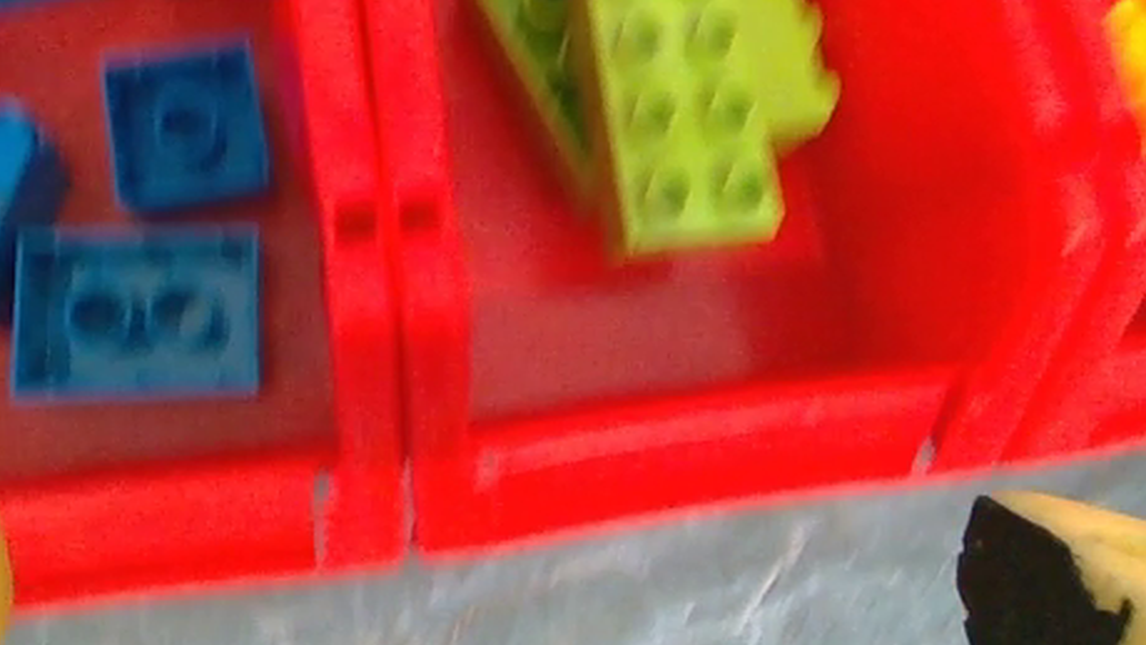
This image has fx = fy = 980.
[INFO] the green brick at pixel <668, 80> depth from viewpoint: 0.197 m
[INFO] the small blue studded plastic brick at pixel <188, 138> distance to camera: 0.209 m
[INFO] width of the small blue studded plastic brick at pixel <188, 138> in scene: 0.032 m
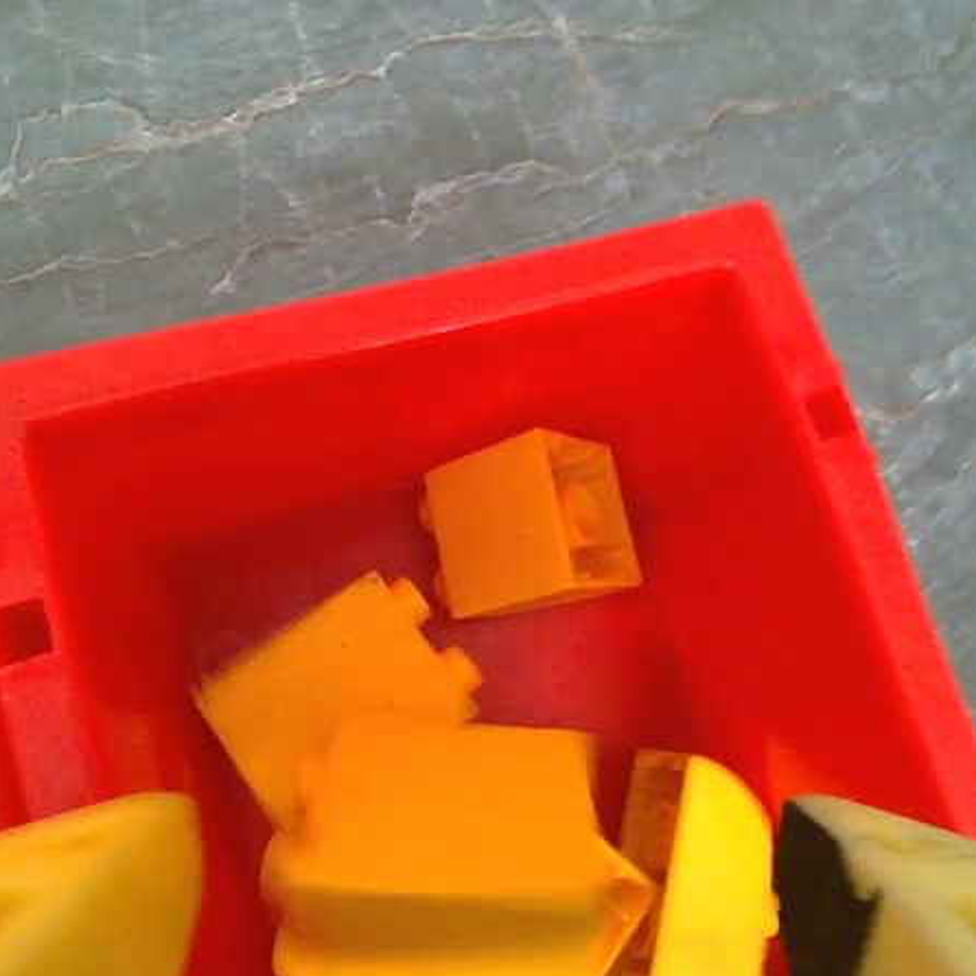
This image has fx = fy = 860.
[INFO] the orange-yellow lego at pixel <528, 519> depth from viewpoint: 0.163 m
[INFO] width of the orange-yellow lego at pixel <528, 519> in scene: 0.038 m
